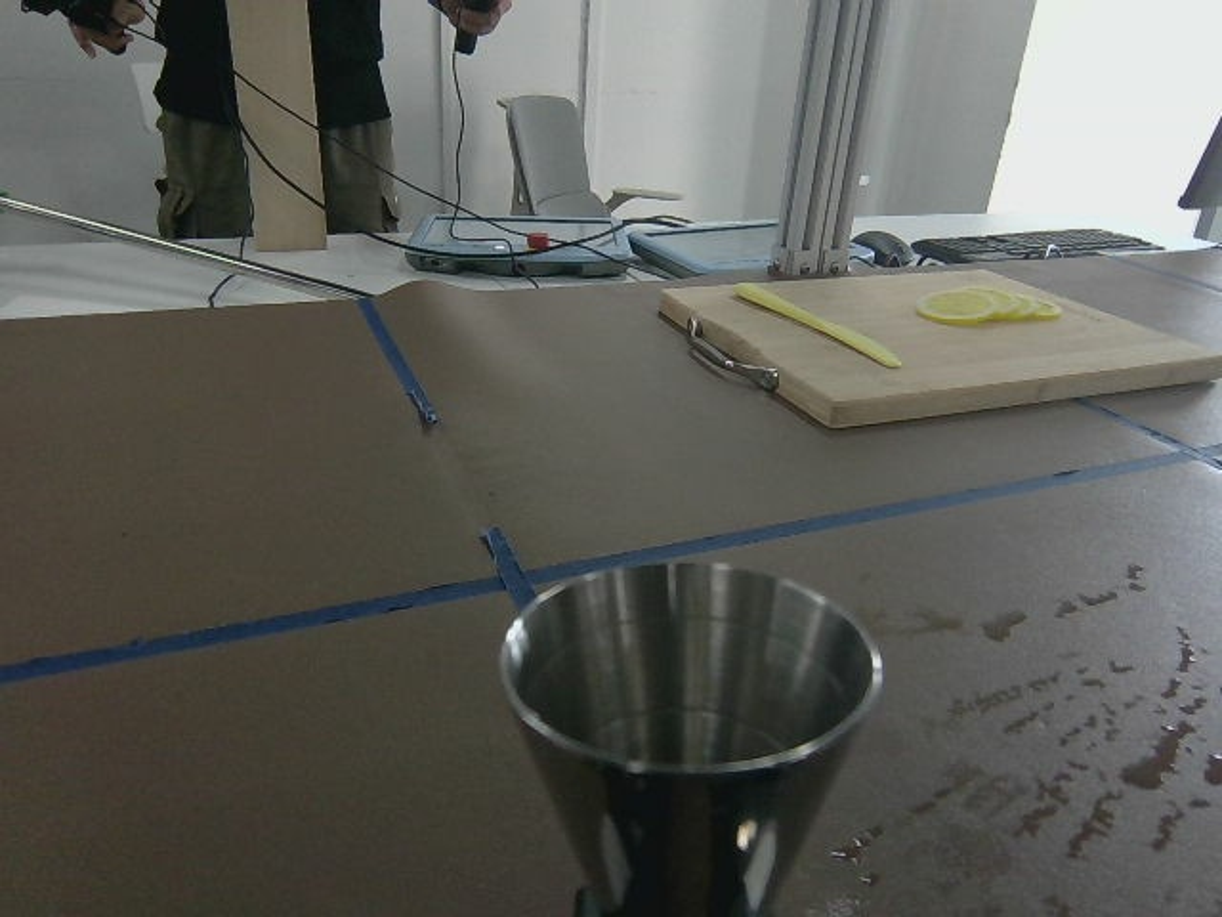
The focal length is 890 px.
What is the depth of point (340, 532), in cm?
38.3
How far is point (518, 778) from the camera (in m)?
0.265
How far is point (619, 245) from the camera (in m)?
1.199
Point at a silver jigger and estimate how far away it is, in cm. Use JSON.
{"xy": [690, 698], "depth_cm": 19.7}
